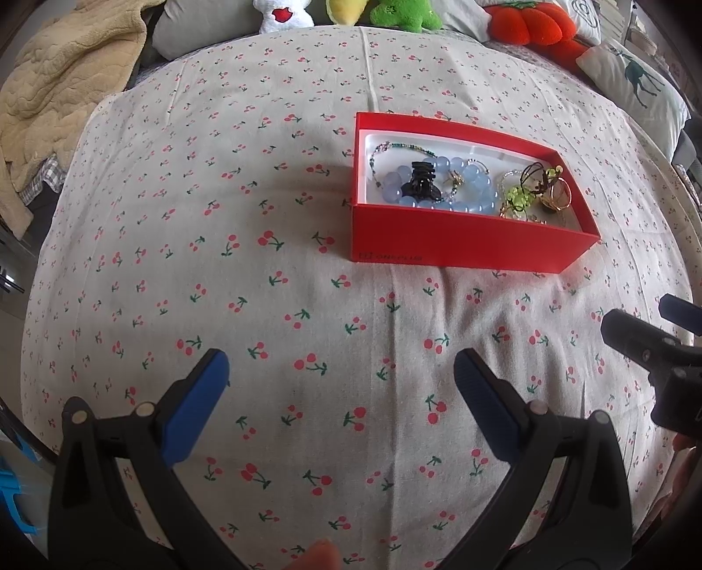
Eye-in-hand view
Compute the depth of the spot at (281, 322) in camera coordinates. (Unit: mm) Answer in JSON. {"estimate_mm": 156}
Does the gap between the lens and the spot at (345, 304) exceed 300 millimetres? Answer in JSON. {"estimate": false}
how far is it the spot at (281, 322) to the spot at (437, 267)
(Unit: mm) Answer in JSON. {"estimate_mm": 108}
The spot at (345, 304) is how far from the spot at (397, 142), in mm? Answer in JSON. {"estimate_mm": 120}
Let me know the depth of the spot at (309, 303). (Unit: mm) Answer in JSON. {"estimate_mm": 161}
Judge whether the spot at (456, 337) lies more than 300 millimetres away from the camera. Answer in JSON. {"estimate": false}
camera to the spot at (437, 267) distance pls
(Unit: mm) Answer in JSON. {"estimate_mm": 175}
